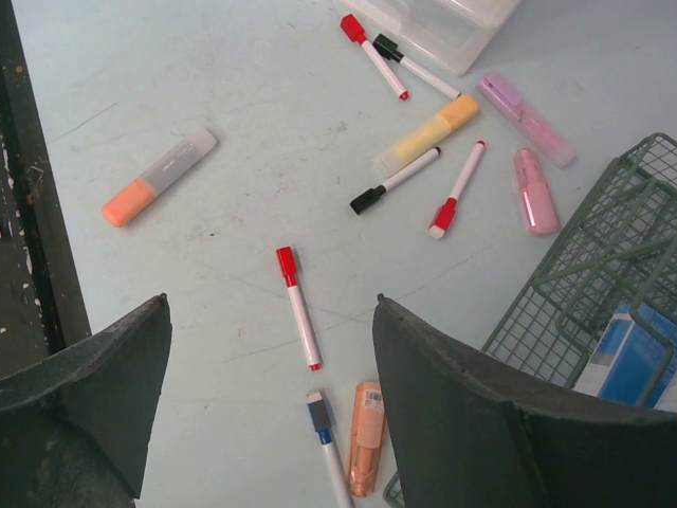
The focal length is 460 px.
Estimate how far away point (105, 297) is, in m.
0.379
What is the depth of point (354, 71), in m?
0.453
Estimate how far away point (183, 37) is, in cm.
45.0
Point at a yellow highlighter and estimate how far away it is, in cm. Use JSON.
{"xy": [460, 110], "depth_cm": 43.1}
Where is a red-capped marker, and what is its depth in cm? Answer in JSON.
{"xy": [286, 254], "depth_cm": 38.6}
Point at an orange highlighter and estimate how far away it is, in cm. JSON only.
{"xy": [369, 401], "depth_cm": 36.0}
